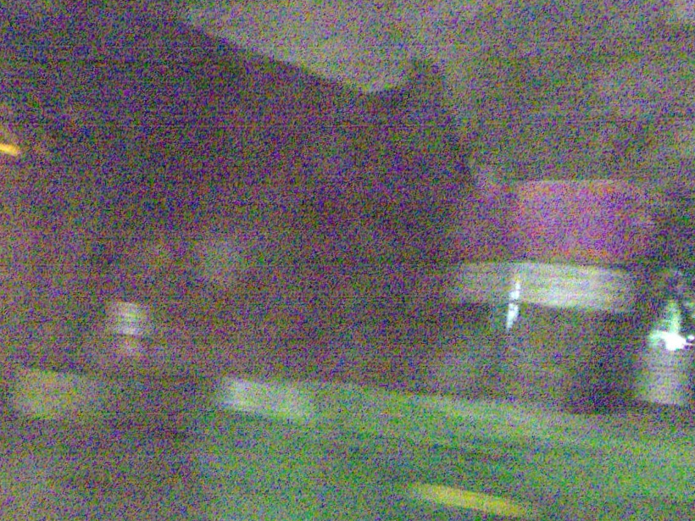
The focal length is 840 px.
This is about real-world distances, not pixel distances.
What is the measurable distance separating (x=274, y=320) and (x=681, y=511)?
28321mm

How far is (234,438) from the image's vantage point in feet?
18.5

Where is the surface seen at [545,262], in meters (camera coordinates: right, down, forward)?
(1.63, 0.04, 7.31)

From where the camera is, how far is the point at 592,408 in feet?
74.0

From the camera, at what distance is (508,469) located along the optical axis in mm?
4831

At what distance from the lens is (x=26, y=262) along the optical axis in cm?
2598

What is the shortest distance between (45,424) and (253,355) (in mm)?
16096

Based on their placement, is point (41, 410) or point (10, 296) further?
point (10, 296)

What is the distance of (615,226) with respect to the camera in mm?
6698

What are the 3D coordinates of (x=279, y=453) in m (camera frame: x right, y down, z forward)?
(-0.44, 1.20, 5.32)

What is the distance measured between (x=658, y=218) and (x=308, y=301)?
26.8 metres

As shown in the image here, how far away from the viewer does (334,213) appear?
34.0m

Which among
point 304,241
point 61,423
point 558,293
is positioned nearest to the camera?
point 558,293

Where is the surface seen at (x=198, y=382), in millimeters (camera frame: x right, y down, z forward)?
(-5399, 4251, 29689)

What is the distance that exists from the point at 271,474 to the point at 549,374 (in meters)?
2.91

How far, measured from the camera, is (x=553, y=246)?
6.50 metres

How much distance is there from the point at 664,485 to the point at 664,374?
17202mm

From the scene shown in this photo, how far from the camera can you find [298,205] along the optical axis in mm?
32816

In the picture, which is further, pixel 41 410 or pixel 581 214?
pixel 41 410

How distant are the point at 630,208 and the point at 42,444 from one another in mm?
9557

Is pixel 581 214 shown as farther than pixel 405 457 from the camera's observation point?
Yes

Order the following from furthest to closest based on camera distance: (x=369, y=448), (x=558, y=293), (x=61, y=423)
(x=61, y=423) → (x=558, y=293) → (x=369, y=448)

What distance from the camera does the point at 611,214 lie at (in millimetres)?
6669
